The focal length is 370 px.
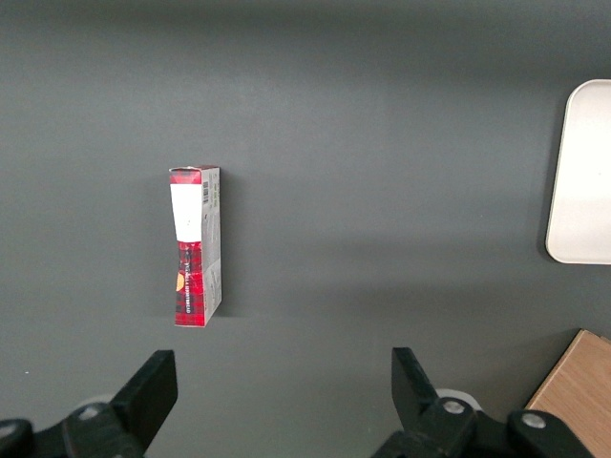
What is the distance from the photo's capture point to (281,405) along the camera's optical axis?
59.0cm

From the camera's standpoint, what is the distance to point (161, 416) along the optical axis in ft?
0.418

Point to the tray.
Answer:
[582, 182]

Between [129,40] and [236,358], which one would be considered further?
[236,358]

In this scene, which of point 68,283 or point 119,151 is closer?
point 119,151

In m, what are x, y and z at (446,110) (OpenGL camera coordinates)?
(0.189, 0.170, -0.505)

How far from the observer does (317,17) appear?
18.95 inches

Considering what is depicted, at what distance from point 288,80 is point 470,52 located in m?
0.245

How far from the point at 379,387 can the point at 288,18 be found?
560mm

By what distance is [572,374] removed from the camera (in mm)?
547

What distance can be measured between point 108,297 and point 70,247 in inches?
3.53

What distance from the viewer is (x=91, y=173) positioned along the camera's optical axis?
0.514 metres

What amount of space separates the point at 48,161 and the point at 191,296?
0.287 m

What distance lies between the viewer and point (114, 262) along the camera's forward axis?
0.541 metres

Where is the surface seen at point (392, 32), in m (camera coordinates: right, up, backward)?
(0.112, 0.265, -0.485)

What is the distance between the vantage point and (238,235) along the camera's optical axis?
0.537 m

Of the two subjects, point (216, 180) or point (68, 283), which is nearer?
point (216, 180)

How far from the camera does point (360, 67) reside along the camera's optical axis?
493 mm
